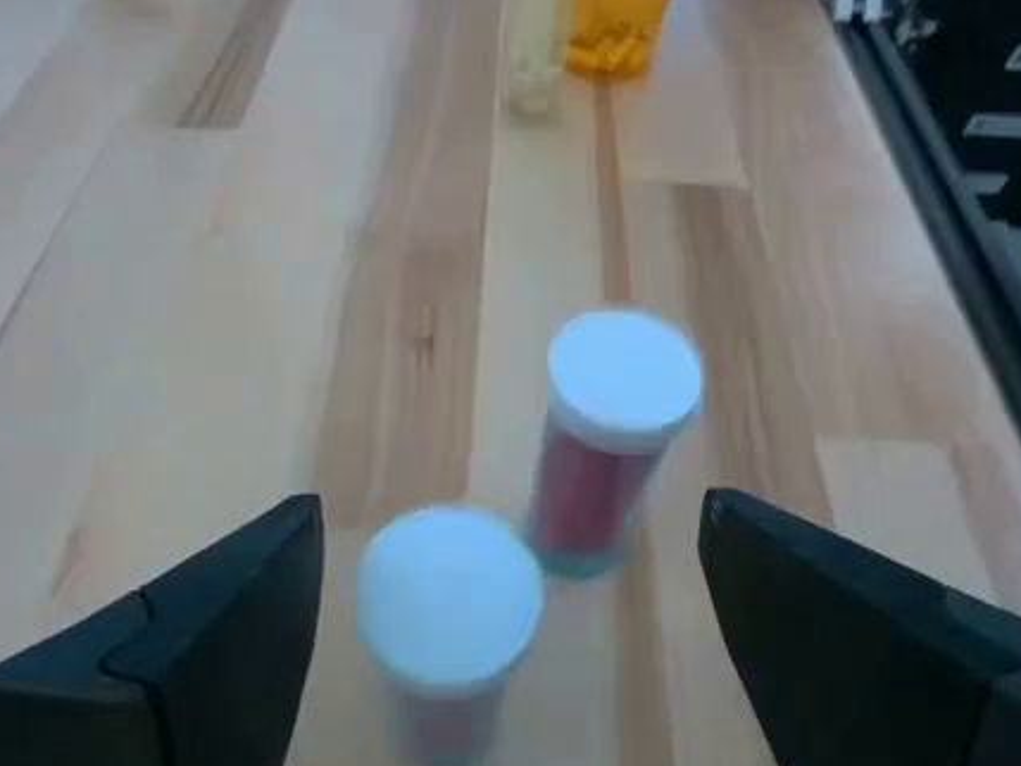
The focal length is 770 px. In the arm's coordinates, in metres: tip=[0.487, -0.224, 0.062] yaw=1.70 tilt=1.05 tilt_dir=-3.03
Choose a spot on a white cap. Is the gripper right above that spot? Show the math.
White cap: pixel (451, 579)
Spot straight below the gripper: (512, 527)
Offset right in the picture ≈ -0.009 m
Offset up in the picture ≈ -0.008 m
Picture right, in the arm's axes = (cos(yaw), sin(yaw)) = (cos(1.70), sin(1.70)) = (-0.129, 0.992)
Picture up, in the arm's axes = (-sin(yaw), cos(yaw)) = (-0.992, -0.129)
Move = offset right · picture right + offset up · picture up = -0.009 · (-0.129, 0.992) + (-0.008) · (-0.992, -0.129) = (0.009, -0.008) m
New position = tip + move = (0.487, -0.224) + (0.009, -0.008) = (0.496, -0.232) m
Distance to move = √(0.009² + (-0.008)²) = 0.012 m
Lined up (within 0.02 m)? 0.012 < 0.02, so yes
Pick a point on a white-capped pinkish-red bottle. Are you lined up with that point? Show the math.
White-capped pinkish-red bottle: pixel (627, 365)
Spot straight below the gripper: (512, 527)
Offset right in the picture ≈ 0.021 m
Offset up in the picture ≈ 0.032 m
Picture right, in the arm's axes = (cos(yaw), sin(yaw)) = (cos(1.70), sin(1.70)) = (-0.129, 0.992)
Picture up, in the arm's axes = (-sin(yaw), cos(yaw)) = (-0.992, -0.129)
Move = offset right · picture right + offset up · picture up = 0.021 · (-0.129, 0.992) + 0.032 · (-0.992, -0.129) = (-0.034, 0.017) m
New position = tip + move = (0.487, -0.224) + (-0.034, 0.017) = (0.453, -0.207) m
Distance to move = √((-0.034)² + 0.017²) = 0.038 m
Lined up (within 0.02 m)? 0.038 ≥ 0.02, so no
